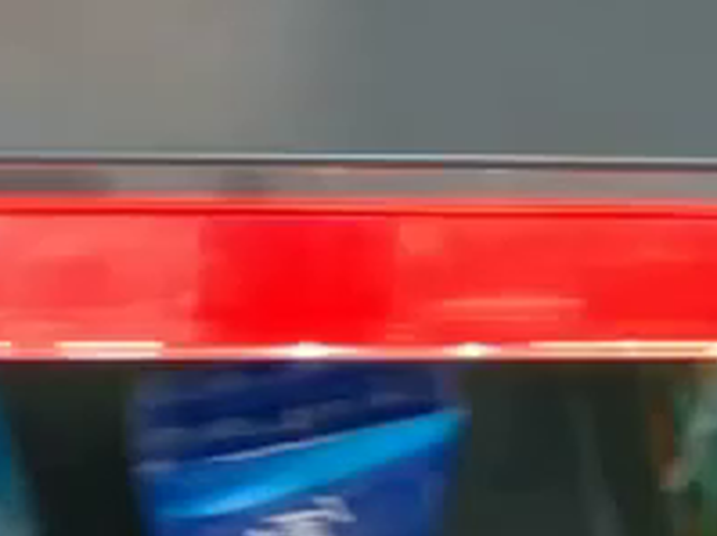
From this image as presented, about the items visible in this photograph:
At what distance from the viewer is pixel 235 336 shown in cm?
28.4

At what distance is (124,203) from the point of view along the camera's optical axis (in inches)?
10.47

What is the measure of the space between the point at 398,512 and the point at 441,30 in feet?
1.15

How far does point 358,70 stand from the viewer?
0.965 ft

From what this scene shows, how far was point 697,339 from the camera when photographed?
29.4 cm

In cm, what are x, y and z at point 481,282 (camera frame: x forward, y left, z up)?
(28.1, -2.9, -0.3)

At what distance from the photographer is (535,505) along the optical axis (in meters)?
0.69

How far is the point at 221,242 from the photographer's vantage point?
0.27 meters

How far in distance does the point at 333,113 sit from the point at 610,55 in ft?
0.25

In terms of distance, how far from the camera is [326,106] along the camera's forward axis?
0.29 meters

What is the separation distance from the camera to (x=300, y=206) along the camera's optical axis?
0.27 m

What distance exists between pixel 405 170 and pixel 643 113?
6.4 centimetres

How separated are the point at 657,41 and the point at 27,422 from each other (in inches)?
19.88

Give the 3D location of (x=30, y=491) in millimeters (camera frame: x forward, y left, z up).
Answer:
(667, 186, -127)

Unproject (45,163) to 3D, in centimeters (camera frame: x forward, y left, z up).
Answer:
(26.6, 7.2, 2.4)

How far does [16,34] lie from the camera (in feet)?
0.97

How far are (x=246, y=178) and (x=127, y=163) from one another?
2.7 centimetres
